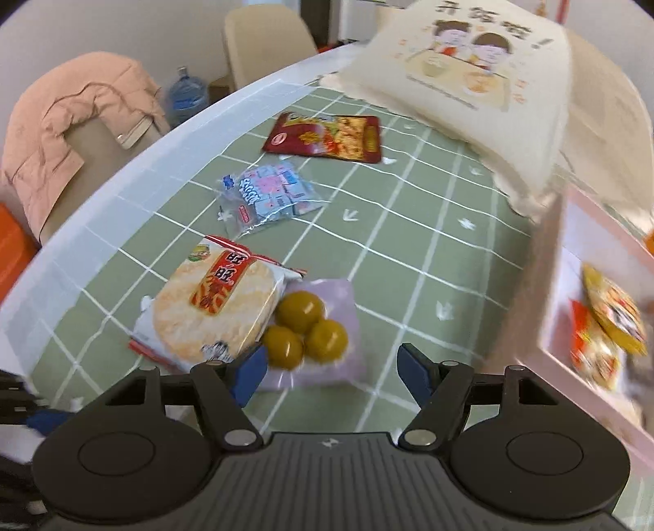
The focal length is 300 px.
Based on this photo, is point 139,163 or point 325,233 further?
point 139,163

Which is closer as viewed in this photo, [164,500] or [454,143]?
[164,500]

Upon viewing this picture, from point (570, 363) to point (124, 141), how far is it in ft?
3.402

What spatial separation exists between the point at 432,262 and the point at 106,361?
262mm

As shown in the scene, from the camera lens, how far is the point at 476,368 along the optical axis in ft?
0.605

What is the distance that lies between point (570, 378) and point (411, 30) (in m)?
0.491

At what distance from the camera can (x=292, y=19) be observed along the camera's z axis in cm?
81.2

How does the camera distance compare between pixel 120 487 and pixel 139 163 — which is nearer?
pixel 120 487

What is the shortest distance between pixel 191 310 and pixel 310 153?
20.8 centimetres

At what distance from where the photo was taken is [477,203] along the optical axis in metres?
0.284

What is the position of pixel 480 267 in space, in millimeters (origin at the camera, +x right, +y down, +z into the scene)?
(126, -8, 235)

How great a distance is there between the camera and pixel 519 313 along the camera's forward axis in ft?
0.562

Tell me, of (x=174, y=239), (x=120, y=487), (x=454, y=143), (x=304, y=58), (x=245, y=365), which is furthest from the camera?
(x=304, y=58)

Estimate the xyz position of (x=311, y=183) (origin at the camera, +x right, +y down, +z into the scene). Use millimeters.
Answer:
(-18, -89, 279)

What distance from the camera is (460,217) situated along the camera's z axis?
27.0cm

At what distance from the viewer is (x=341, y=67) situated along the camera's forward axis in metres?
0.518

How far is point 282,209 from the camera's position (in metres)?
0.250

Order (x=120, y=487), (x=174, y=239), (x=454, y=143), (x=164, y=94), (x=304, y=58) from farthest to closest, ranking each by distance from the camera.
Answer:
(x=164, y=94) → (x=304, y=58) → (x=454, y=143) → (x=174, y=239) → (x=120, y=487)

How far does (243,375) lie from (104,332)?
0.158 m

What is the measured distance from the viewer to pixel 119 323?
185 millimetres

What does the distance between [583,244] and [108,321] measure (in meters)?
0.446

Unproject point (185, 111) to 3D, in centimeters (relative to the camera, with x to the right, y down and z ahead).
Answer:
(-93.6, -106.5, 158.5)

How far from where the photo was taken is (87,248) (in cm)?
22.3
